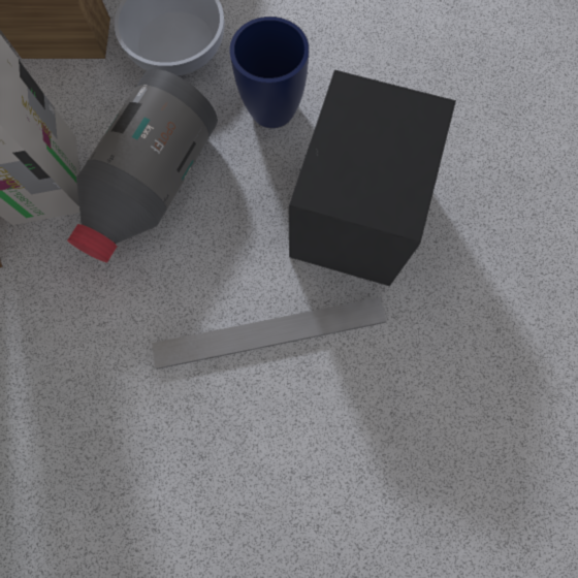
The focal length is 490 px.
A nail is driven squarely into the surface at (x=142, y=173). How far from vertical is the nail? approx. 36 deg
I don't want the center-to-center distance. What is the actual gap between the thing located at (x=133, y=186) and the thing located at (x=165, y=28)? approx. 2.2cm
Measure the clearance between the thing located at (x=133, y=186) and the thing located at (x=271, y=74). approx. 2.4cm
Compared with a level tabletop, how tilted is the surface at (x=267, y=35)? approx. 88 deg
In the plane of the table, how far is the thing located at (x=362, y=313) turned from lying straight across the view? approx. 12 deg
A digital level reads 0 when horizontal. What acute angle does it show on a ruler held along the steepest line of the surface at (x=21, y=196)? approx. 90 deg
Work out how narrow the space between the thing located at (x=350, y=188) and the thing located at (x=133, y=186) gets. approx. 8.2cm
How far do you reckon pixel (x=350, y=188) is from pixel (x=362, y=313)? approx. 10.3cm
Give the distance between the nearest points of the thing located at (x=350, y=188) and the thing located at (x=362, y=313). approx. 1.2cm
